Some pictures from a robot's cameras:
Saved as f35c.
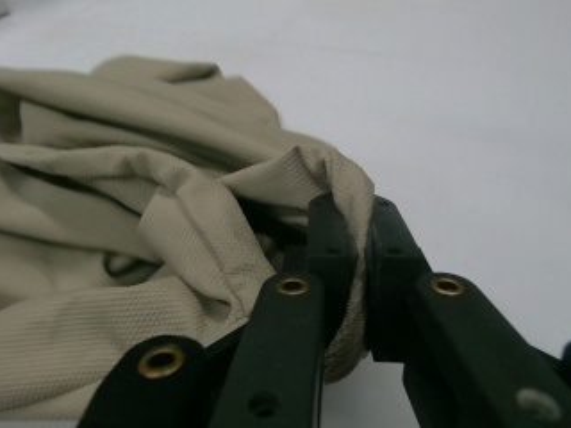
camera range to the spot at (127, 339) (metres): 0.106
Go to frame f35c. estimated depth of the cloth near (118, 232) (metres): 0.170
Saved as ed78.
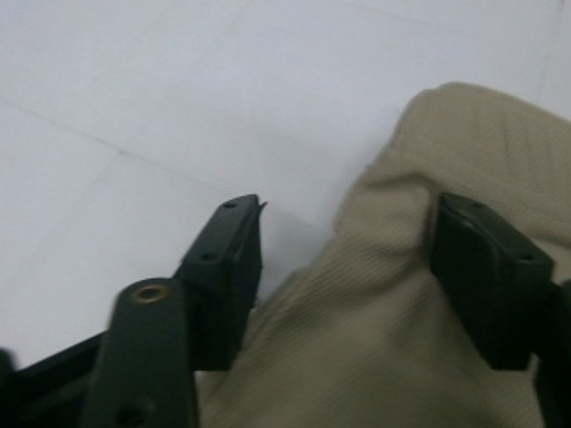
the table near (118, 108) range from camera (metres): 0.149
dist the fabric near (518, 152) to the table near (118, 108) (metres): 0.137
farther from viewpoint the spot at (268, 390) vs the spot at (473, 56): spot at (473, 56)
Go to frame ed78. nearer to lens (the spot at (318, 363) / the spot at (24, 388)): spot at (24, 388)
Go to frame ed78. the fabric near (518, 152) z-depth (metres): 0.104
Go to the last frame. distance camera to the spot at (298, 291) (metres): 0.091
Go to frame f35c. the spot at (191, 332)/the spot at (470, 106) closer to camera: spot at (191, 332)
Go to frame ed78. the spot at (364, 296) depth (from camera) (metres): 0.092
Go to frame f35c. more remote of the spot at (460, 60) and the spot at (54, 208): spot at (460, 60)
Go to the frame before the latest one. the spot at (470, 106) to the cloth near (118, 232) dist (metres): 0.219
